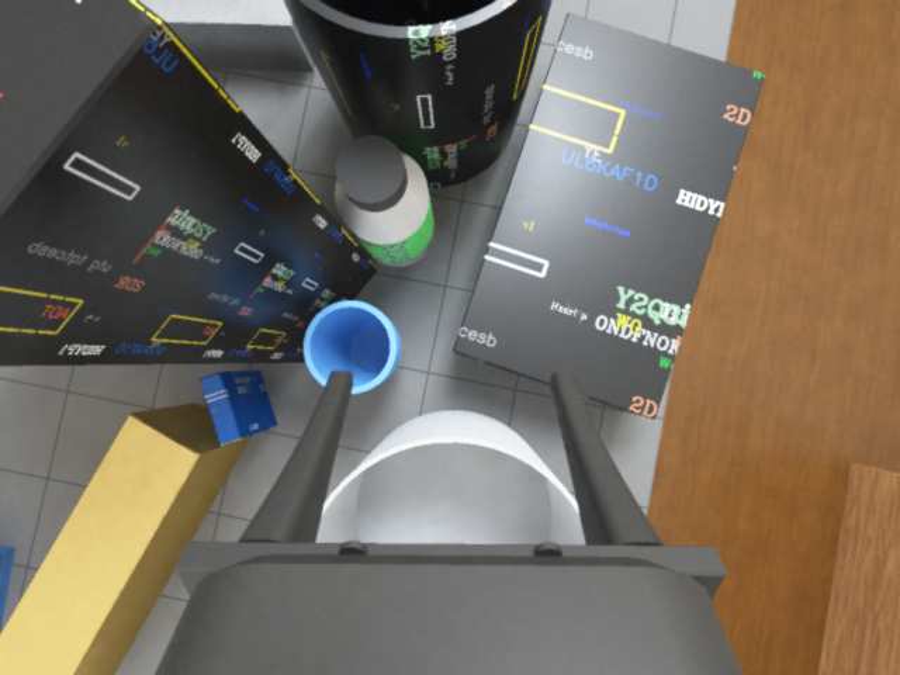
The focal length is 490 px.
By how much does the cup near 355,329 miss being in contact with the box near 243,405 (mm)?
49 millimeters

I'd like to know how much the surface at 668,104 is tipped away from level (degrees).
0 degrees

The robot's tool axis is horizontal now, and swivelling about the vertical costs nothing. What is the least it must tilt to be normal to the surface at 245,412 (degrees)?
0 degrees

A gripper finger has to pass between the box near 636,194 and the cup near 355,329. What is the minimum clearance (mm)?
28 millimeters

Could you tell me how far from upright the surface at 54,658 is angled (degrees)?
90 degrees

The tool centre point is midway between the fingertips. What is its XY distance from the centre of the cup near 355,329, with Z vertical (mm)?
53 millimeters

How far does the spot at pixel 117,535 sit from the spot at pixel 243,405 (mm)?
84 millimeters

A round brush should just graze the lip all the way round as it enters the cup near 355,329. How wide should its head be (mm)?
40 millimeters

